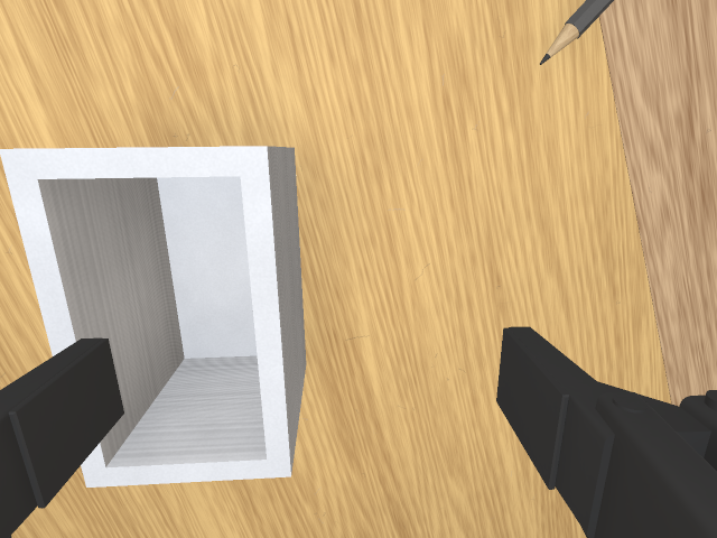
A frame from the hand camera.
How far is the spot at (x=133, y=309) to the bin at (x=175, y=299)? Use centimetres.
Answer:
Straight-line distance, the spot at (x=133, y=309) to the bin at (x=175, y=299): 3.6 cm.
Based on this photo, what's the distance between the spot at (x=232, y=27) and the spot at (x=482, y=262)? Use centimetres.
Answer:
The spot at (x=232, y=27) and the spot at (x=482, y=262) sit about 14.0 cm from each other.
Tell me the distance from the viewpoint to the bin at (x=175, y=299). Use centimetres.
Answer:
The depth of the bin at (x=175, y=299) is 17.5 cm.
